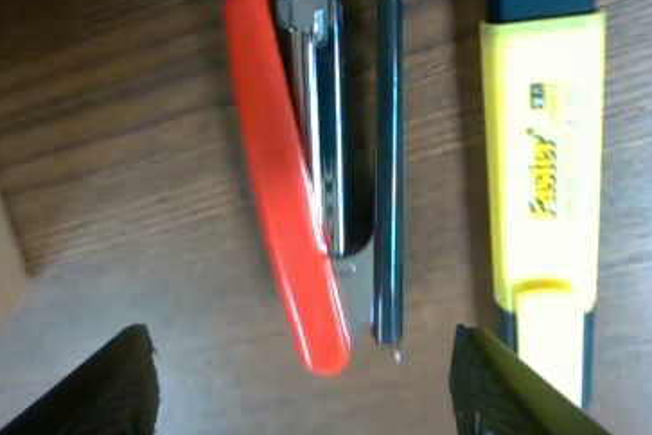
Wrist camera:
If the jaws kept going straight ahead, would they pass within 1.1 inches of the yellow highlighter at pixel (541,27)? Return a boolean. false
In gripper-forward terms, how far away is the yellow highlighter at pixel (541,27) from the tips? 52 millimeters
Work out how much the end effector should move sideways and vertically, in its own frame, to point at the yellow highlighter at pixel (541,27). right by 50 millimeters, up by 41 millimeters
